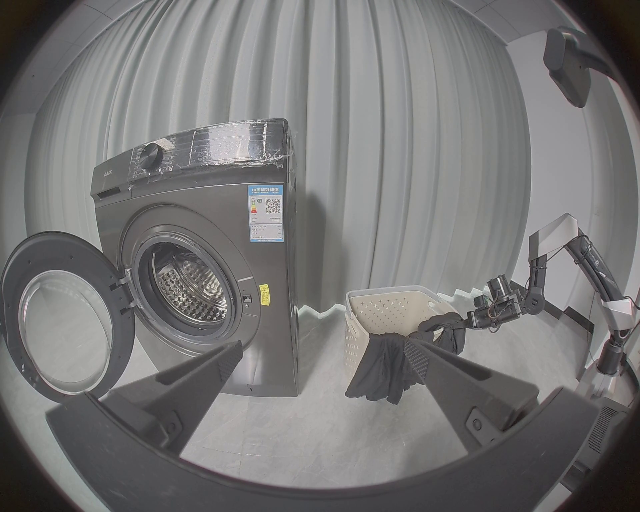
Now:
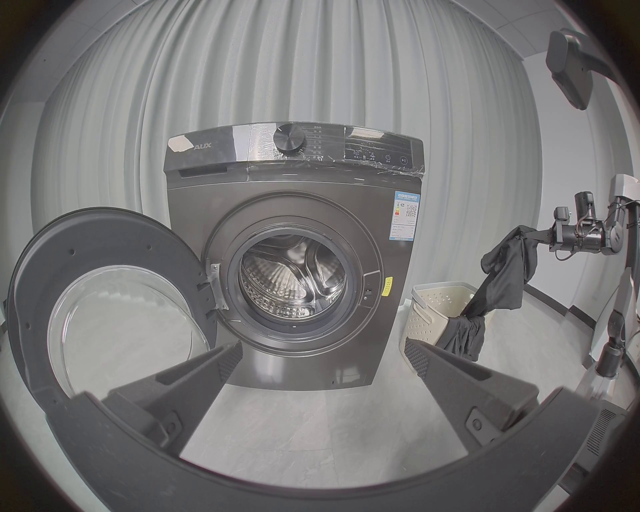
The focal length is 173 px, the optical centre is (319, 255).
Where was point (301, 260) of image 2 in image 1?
hidden
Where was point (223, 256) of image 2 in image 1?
[130, 262]
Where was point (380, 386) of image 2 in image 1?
[309, 399]
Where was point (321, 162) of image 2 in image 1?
[172, 171]
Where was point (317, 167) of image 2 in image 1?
[171, 177]
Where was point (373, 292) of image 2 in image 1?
[253, 300]
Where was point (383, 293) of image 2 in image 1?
[262, 302]
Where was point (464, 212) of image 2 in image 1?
[431, 206]
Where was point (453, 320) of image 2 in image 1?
[376, 337]
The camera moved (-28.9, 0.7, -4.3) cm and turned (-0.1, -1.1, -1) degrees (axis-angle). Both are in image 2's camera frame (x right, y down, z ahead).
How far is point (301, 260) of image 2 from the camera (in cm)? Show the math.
Match in image 1: hidden, so can't triangulate
Estimated depth ≈ 69.4 cm
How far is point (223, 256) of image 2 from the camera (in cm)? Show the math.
Match in image 1: (130, 262)
Lens distortion: too large to triangulate
Estimated depth ≈ 38.0 cm
